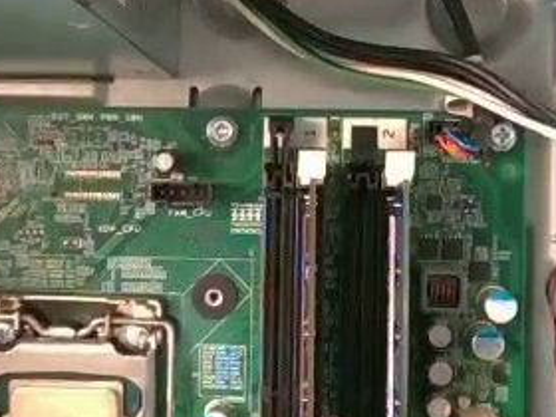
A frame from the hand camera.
1. How far is the spot at (455, 155) from me, looking through this camera?
19.6 cm
2. What's the as-the-crow-flies distance from the spot at (90, 185) to the spot at (455, 155)?
9.5 cm
3. Checking: how far is the spot at (58, 173) from my camera right now?
20.9 cm
4. Which is the far one, the spot at (308, 116) or the spot at (110, 46)?
the spot at (308, 116)
5. What's the z-distance of the spot at (245, 28) from the camera?
21.5 cm
6. Quick check: how far is the spot at (58, 173) from the spot at (245, 28)?
6.4 cm
